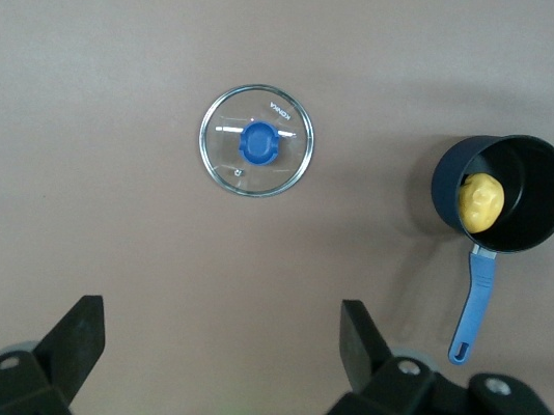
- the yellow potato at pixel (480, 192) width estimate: 0.064 meters
